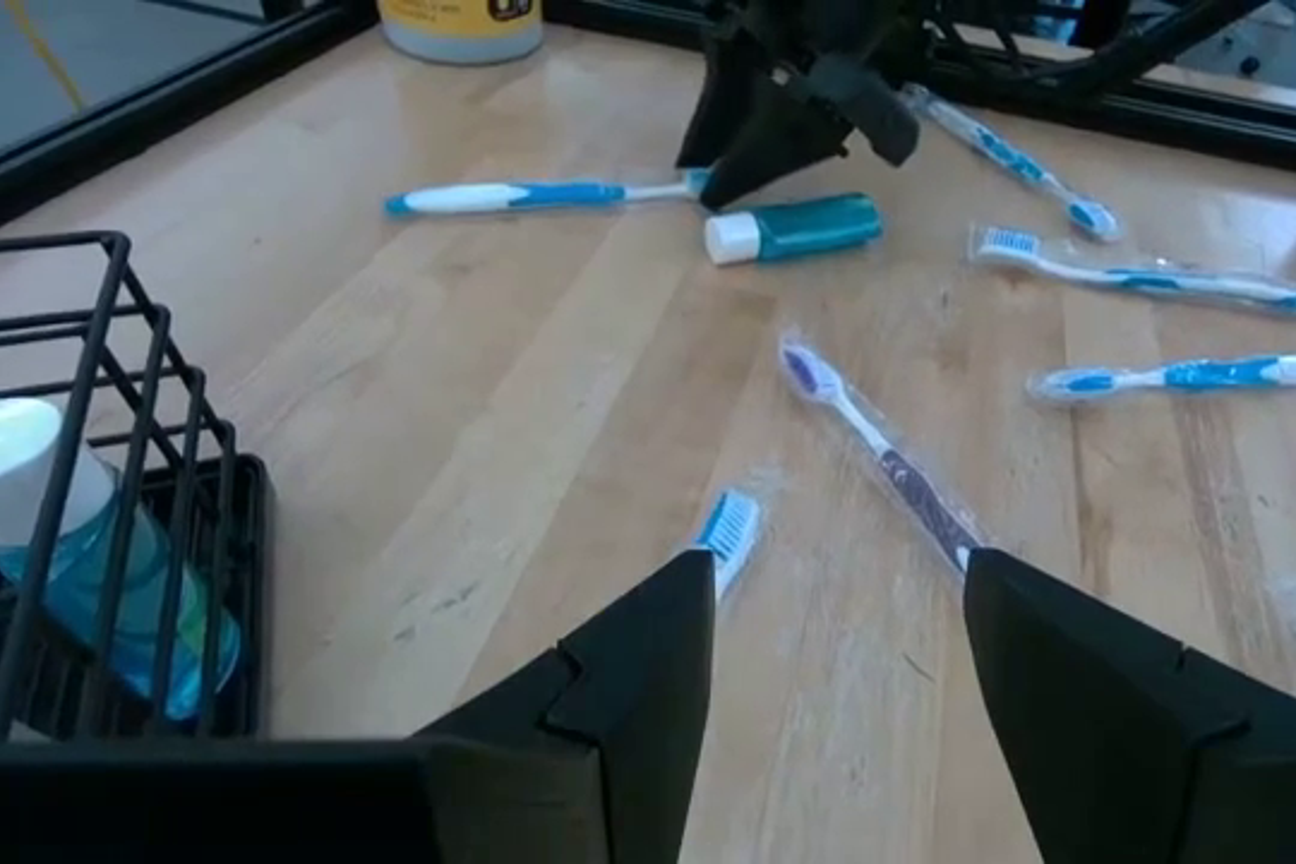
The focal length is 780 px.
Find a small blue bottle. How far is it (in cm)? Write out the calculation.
Pixel: (771, 231)
Edges: (705, 242), (879, 216)
Span in pixels = √((879 - 705)² + (242 - 216)²) = 176 px
Physical span ≈ 9.3 cm
Distance from the camera = focal length · physical span / span in pixels = 780 · 9.3 / 176 = 41.2 cm
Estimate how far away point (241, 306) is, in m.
0.332
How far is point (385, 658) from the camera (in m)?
0.230
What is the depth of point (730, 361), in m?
0.340
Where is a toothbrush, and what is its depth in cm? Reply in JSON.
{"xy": [1090, 217], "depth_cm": 44.5}
